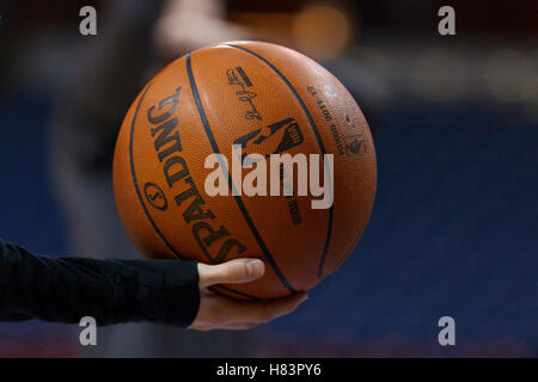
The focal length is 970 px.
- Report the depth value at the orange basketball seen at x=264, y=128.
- 86.5 centimetres
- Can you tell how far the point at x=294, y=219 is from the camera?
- 87.1 centimetres
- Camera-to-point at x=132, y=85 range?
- 114.7 centimetres
